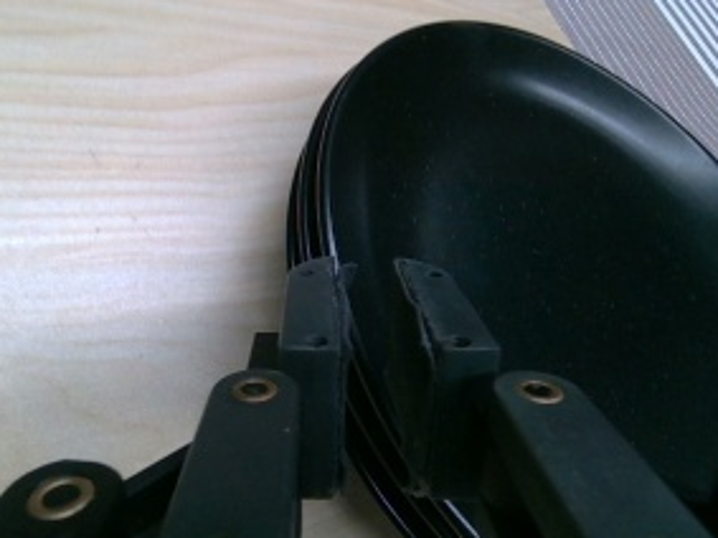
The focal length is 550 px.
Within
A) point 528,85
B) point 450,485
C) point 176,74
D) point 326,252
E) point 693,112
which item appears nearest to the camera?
point 450,485

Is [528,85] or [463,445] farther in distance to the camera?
[528,85]

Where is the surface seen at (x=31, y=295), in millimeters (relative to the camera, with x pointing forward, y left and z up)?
(137, 86, -7)

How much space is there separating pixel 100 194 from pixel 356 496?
0.116m

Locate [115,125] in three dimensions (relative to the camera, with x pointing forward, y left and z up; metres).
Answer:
(0.173, 0.079, 0.046)

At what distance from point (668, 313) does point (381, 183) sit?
132 millimetres

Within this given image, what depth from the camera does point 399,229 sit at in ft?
0.586

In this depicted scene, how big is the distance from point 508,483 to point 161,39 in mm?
194

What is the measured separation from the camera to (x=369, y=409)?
0.103m

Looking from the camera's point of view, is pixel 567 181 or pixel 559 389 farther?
pixel 567 181

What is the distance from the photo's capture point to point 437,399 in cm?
7.8

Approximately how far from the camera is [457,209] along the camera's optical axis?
20.2 cm

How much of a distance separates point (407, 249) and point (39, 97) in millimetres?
125

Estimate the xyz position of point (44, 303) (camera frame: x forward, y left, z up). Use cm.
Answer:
(13.8, 8.3, -0.9)

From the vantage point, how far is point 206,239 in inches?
6.68

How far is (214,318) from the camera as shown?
0.159 m

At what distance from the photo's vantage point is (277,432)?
6.2 cm

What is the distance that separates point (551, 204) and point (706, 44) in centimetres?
35.2

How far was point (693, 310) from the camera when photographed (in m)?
0.228

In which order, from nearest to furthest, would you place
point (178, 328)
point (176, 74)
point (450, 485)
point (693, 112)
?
1. point (450, 485)
2. point (178, 328)
3. point (176, 74)
4. point (693, 112)

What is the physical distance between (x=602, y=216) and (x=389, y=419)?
0.551ft

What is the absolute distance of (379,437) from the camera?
0.336ft

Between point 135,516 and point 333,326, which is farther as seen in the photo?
point 333,326
